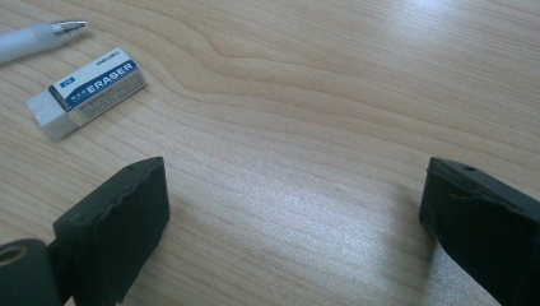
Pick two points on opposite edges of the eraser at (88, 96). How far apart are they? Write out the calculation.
Actual span: about 2.0 cm
Endpoints: (74, 71), (99, 114)
Apparent span = sqrt((99 - 74)^2 + (114 - 71)^2) = 50 px
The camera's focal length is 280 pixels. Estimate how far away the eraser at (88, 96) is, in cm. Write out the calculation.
Distance from the camera = focal length * actual span / apparent span = 280 * 2.0 / 50 = 11.2 cm
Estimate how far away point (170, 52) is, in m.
0.136
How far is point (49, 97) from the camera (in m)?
0.110
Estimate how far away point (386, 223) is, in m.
0.098
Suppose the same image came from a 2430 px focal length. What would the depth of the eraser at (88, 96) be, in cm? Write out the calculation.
Distance from the camera = focal length * actual span / apparent span = 2430 * 2.0 / 50 = 97.2 cm
